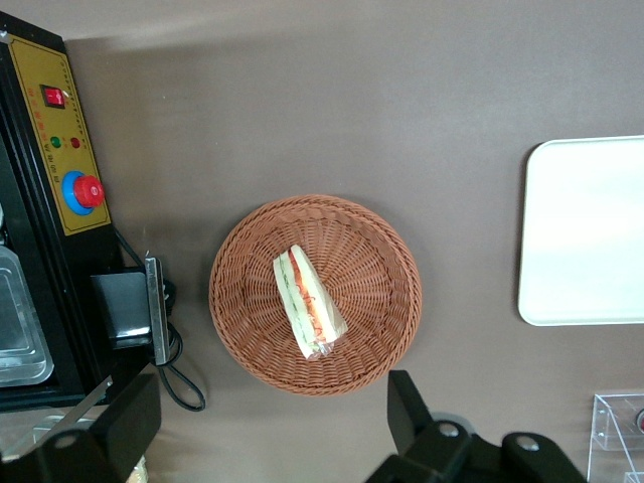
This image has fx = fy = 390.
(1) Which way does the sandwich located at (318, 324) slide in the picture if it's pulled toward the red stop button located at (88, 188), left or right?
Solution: left
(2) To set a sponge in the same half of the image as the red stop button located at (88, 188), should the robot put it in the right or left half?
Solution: left
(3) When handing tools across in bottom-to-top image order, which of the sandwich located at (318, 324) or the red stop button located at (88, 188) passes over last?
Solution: the red stop button
